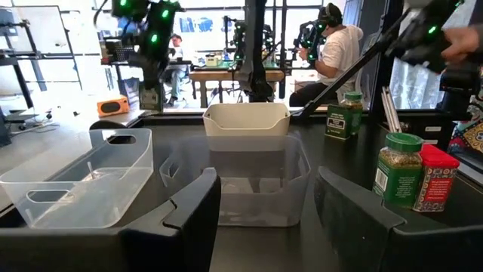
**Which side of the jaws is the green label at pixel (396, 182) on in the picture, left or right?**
Right.

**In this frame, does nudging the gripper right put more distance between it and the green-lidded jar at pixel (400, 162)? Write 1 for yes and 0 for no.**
0

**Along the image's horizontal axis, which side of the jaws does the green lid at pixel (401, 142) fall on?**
Right.

